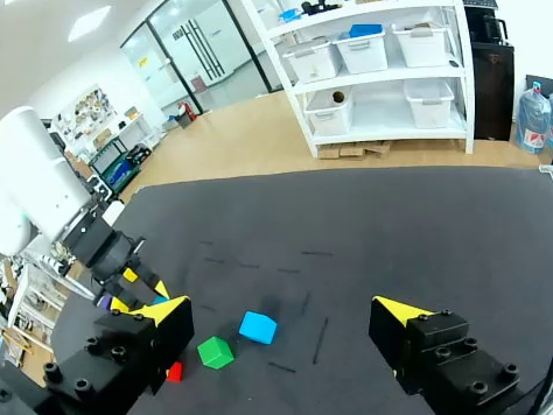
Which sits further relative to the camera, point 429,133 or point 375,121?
point 375,121

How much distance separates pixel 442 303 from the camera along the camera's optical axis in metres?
0.21

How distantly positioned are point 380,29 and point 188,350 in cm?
164.9

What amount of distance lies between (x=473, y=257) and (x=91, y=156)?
5.15 m

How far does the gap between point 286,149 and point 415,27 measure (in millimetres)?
1417

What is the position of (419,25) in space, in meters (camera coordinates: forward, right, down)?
(0.942, 0.798, -1.065)

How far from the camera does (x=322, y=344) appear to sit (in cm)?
24.3

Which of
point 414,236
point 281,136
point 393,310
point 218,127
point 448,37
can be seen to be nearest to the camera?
point 393,310

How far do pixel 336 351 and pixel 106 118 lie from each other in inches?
207.29

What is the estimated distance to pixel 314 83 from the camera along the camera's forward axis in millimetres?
1360

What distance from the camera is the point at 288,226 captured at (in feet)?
1.29

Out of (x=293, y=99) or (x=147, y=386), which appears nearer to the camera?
(x=147, y=386)

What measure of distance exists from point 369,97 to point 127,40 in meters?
4.74

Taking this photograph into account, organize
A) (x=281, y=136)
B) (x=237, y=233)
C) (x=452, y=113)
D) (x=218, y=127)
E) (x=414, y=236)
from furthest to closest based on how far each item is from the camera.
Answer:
(x=218, y=127) > (x=281, y=136) > (x=452, y=113) > (x=237, y=233) > (x=414, y=236)

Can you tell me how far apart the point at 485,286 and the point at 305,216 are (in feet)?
0.94

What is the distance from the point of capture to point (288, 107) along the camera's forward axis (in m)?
2.75

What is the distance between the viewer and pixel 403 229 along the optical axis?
301 mm

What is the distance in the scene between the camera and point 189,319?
0.340 feet

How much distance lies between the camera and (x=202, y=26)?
114.64 inches

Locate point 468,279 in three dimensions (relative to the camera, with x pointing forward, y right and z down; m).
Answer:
(0.212, 0.220, 0.082)

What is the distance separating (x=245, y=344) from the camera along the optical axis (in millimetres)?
279

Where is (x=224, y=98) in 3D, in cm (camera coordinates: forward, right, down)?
(392.1, -91.3, -189.0)

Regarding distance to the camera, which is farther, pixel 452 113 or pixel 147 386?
pixel 452 113
